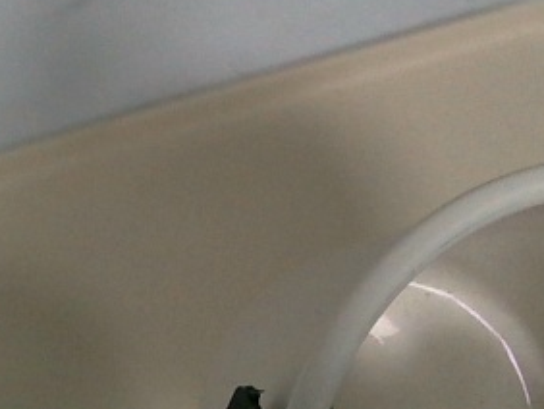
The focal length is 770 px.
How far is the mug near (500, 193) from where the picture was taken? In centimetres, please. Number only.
9.1
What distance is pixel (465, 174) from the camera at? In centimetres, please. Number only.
29.8
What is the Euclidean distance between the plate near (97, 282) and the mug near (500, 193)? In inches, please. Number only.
7.4
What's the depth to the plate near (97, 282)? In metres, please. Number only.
0.255
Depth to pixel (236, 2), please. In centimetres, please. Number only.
31.6
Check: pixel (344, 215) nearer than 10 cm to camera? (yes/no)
no
